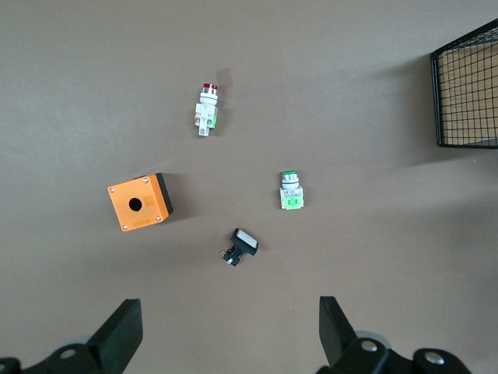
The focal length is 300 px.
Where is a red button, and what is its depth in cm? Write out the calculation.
Position in the image: (207, 108)
Edge pixels: (206, 83), (206, 136)
Size in the image = 136 − 83 = 53 px
Actual size ≈ 8.5 cm
Depth = focal length × actual size ÷ size in the image = 300 × 8.5 ÷ 53 = 48.1 cm
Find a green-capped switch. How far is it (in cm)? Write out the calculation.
Position in the image: (290, 189)
Edge pixels: (290, 171), (292, 209)
Size in the image = √((292 − 290)² + (209 − 171)²) = 38 px
Actual size ≈ 6.5 cm
Depth = focal length × actual size ÷ size in the image = 300 × 6.5 ÷ 38 = 51.3 cm
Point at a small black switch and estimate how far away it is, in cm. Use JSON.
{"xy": [240, 246], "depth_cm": 51.8}
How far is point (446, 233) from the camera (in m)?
0.55
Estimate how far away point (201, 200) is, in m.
0.54
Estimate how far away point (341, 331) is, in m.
0.12
